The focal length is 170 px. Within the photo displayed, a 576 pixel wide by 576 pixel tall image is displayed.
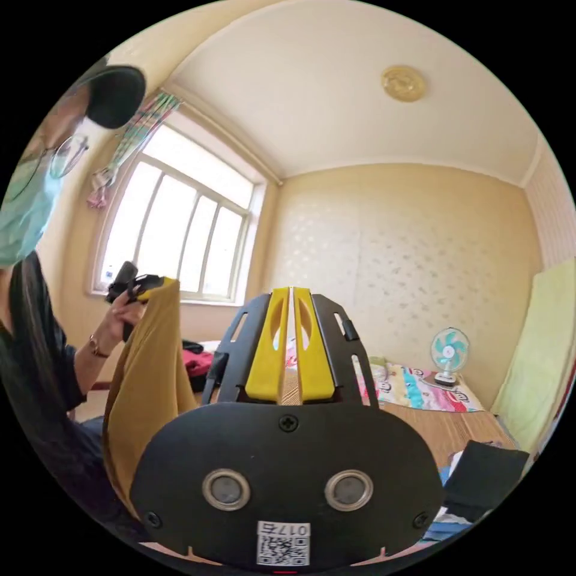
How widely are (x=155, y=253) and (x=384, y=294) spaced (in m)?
2.907

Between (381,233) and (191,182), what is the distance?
2720 mm

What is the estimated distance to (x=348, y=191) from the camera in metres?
2.242

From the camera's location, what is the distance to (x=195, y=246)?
7.071ft

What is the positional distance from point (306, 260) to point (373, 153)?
207.2 centimetres

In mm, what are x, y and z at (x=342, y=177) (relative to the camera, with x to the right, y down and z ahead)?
(903, -1921, 2307)

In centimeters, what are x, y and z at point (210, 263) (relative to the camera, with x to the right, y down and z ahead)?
(-119.4, -46.9, 244.0)

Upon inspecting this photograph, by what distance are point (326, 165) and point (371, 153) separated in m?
0.822

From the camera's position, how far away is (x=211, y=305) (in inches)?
85.58

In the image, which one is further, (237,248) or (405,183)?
(237,248)

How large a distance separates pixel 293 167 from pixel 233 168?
1123 mm

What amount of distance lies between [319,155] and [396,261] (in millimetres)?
2130

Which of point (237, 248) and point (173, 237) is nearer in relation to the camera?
point (173, 237)

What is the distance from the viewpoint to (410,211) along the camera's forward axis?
174.2 cm

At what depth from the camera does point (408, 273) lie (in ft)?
5.717

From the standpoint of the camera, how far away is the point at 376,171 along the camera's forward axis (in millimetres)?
2002

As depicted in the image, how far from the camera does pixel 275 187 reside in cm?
295.8

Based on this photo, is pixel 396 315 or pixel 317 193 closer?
pixel 396 315

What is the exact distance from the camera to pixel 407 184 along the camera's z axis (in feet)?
5.737

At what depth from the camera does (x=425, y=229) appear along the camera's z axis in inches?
64.41

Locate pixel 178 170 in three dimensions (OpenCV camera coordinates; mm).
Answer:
(-1457, -1642, 1604)
